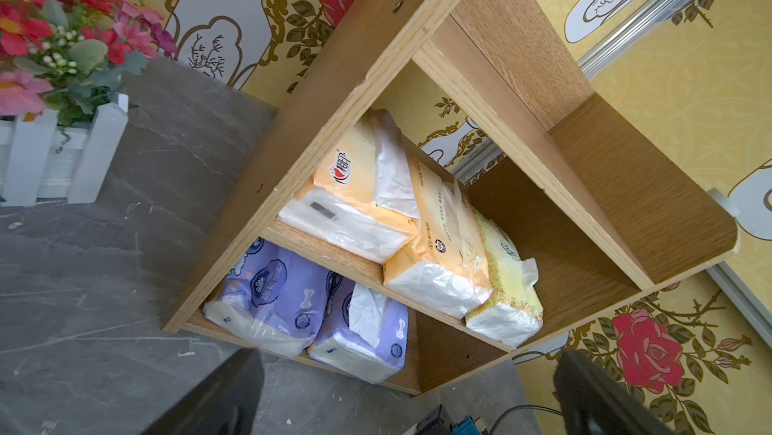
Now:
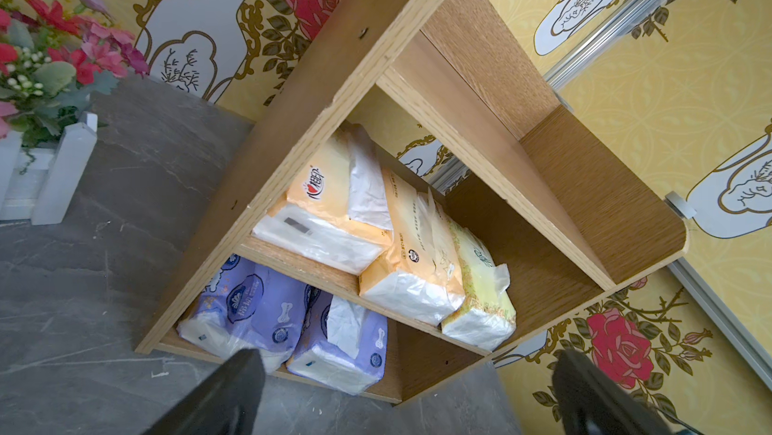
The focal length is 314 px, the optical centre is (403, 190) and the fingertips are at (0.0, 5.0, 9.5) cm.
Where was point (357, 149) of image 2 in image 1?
[382, 135]
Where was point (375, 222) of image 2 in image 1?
[402, 210]
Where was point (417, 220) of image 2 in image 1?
[442, 209]
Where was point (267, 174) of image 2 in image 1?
[294, 157]
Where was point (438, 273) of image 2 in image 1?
[464, 265]
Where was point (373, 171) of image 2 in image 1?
[399, 158]
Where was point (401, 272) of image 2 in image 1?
[427, 262]
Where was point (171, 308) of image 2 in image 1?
[197, 289]
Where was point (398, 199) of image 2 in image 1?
[424, 188]
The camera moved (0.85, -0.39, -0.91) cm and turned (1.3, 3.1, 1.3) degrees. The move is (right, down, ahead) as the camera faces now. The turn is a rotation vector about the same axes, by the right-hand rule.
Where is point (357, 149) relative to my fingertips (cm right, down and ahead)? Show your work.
Match in image 1: (382, 135)
Lens distortion: small
Corrected for the turn = (382, 135) rotated by (-1.3, -3.1, -1.3) degrees = (364, 143)
Parallax in x = 364 - 357 = 7 px, too small to triangulate
Estimated depth ~ 29.0 cm
Right of the camera ~ -4.3 cm
Down from the camera ~ -3.5 cm
From the fingertips = (right, down, depth) - fingertips = (-4.3, -3.5, 29.0) - (0.0, 5.0, 9.5) = (-4.3, -8.5, 19.5) cm
Between the fingers? no
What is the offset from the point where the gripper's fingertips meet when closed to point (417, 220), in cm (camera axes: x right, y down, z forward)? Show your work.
Match in image 1: (442, 209)
Lens distortion: small
Corrected for the turn = (442, 209) rotated by (-1.3, -3.1, -1.3) degrees = (425, 215)
Parallax in x = 425 - 417 = 8 px, too small to triangulate
Estimated depth ~ 31.2 cm
Right of the camera ~ 1.4 cm
Down from the camera ~ 2.8 cm
From the fingertips = (right, down, depth) - fingertips = (1.4, 2.8, 31.2) - (0.0, 5.0, 9.5) = (1.4, -2.2, 21.7) cm
Between the fingers? no
